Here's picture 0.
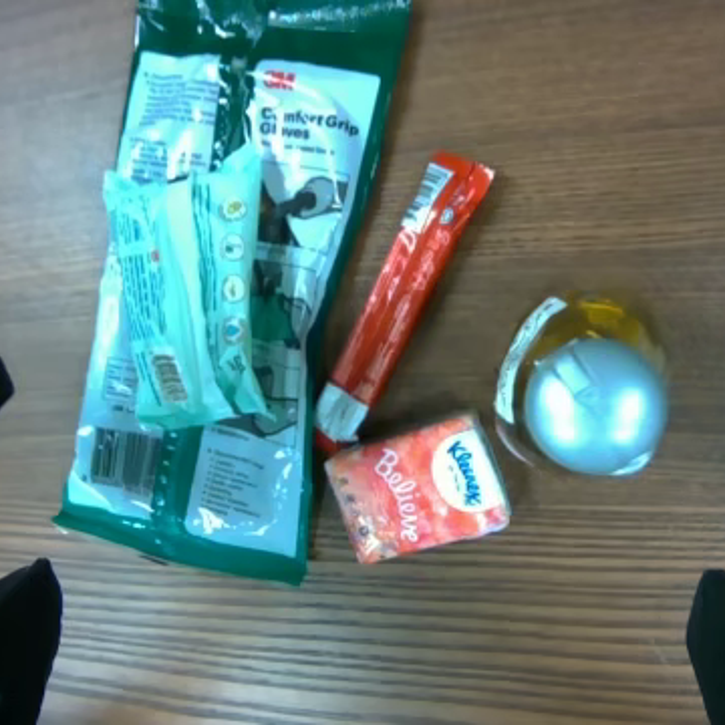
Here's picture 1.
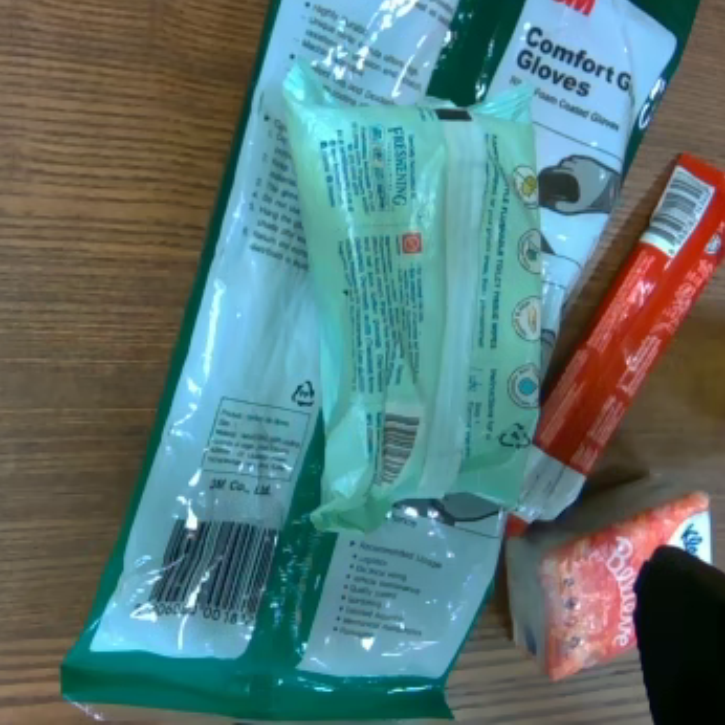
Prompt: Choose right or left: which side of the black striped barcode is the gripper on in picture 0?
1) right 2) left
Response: 1)

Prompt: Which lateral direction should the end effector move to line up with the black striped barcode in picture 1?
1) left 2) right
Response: 1)

